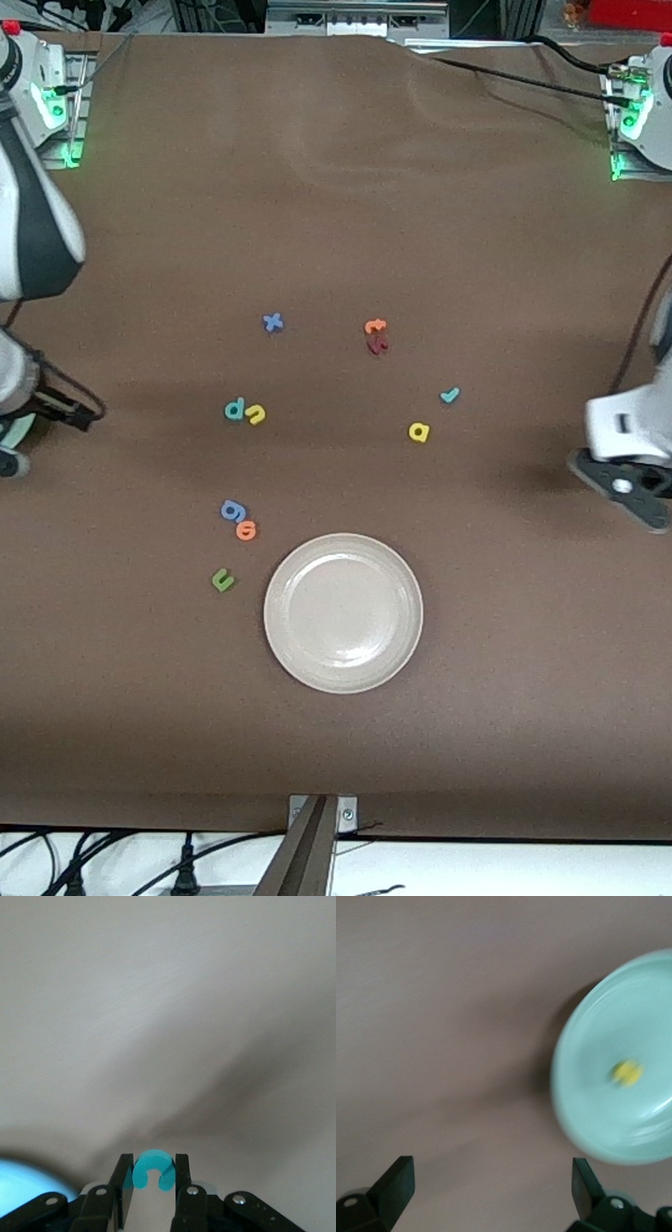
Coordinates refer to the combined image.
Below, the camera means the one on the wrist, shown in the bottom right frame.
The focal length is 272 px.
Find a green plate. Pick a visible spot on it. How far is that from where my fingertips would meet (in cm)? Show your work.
Where the fingertips would meet: at (495, 1163), depth ≈ 16.4 cm
Green plate: at (651, 1057), depth ≈ 26.6 cm
Ahead = object depth − fingertip depth = 26.6 − 16.4 = 10.2 cm
Right of the fingertips ≈ 14.7 cm
Down from the fingertips ≈ -6.7 cm
Distance = √(ahead² + right² + down²) = √(10.2² + 14.7² + (-6.7)²) = 19.1 cm
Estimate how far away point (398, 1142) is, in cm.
25.8
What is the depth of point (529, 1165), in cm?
28.6
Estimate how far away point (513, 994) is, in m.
0.235
